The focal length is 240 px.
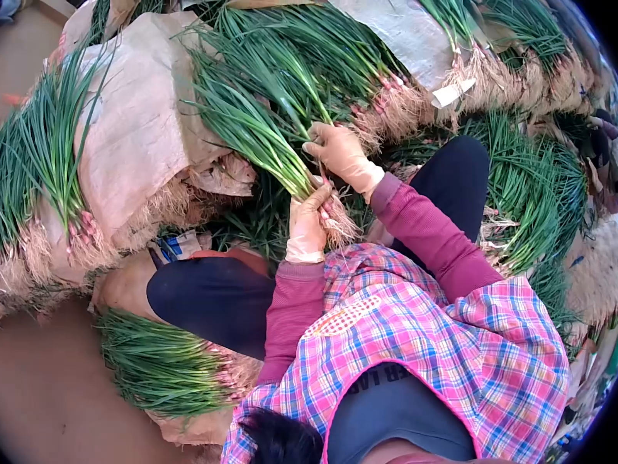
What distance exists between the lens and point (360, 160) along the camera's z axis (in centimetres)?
36.3

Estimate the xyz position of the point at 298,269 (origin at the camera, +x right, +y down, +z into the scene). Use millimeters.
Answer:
(-17, 60, 376)

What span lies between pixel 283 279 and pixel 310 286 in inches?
1.76

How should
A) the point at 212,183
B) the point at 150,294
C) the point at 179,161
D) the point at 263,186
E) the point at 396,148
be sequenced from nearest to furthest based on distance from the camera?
1. the point at 150,294
2. the point at 179,161
3. the point at 212,183
4. the point at 263,186
5. the point at 396,148

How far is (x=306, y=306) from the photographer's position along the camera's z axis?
374mm

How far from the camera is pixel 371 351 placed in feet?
0.796

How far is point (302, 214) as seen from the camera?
382mm

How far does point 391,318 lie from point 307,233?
0.185 meters

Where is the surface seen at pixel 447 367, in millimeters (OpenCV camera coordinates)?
(145, 138, 184)

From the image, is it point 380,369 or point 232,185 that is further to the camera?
point 232,185

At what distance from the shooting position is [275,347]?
376 mm

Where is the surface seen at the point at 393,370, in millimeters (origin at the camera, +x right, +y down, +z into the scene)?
(96, 151, 217)

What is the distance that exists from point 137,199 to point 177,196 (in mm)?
95

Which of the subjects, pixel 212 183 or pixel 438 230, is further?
pixel 212 183

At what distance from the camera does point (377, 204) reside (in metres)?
0.371

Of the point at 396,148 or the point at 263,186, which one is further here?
the point at 396,148

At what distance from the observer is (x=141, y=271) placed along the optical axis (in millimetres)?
591

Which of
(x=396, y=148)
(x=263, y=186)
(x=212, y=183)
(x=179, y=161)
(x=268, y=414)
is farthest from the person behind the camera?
(x=396, y=148)

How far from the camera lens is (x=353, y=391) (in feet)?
0.701

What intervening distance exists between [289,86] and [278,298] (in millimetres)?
441

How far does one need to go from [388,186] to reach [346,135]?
0.345ft

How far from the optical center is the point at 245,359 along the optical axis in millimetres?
598

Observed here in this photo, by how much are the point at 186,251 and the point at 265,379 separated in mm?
439
